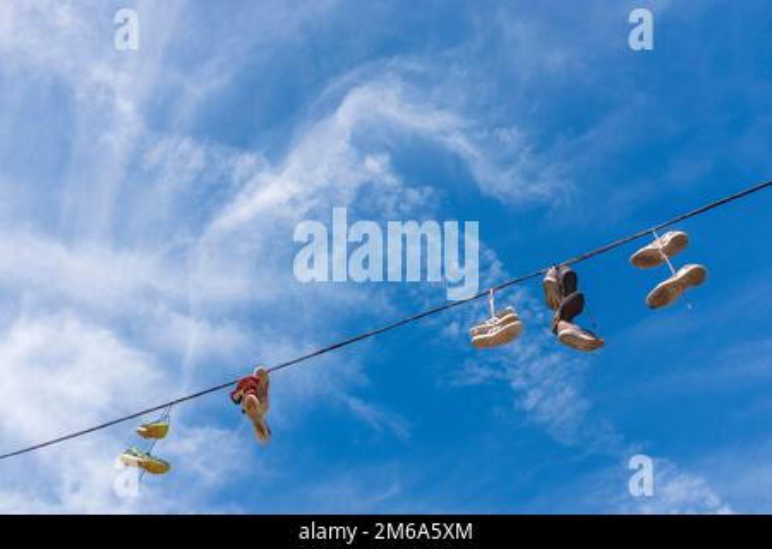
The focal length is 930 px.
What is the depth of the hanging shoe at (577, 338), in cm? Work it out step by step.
Opposite edges: (556, 325), (603, 346)
True size parallel to the image plane: about 39.5 cm
Apparent size = sqrt((603 - 556)^2 + (346 - 325)^2) = 51 px
Depth = focal length * true size / apparent size = 930 * 39.5 / 51 = 720.3 cm
